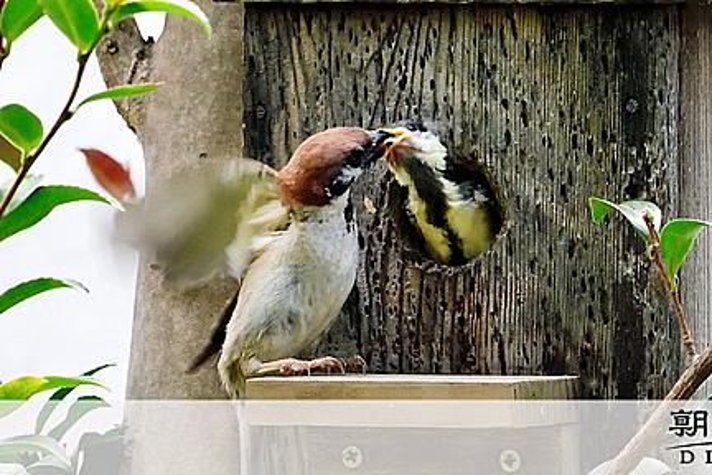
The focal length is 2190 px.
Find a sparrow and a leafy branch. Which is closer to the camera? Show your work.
Sparrow: at (267, 249), depth: about 78.5 cm
Leafy branch: at (661, 248), depth: about 70.3 cm
Depths: 70.3 < 78.5
Closer to the camera: leafy branch
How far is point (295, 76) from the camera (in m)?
0.821
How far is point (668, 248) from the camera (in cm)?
70.3
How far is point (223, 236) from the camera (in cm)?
79.0
